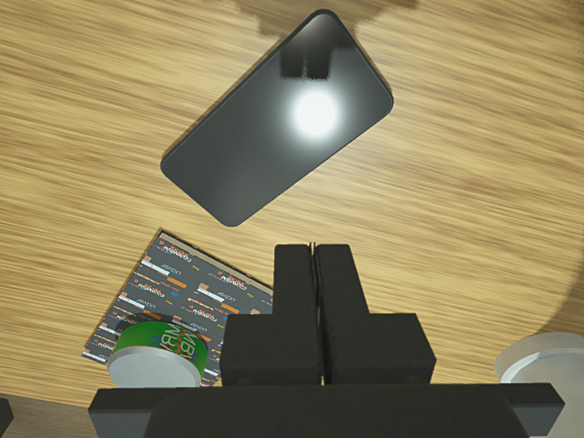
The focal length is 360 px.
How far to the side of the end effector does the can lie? Left 11.8cm.
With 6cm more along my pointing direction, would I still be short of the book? Yes.
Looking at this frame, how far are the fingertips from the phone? Roughly 12.4cm.
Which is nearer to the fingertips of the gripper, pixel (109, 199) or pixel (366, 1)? Pixel (366, 1).
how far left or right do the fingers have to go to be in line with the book Left 9.9cm.
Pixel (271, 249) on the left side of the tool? Yes.
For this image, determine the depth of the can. Roughly 30.7cm.
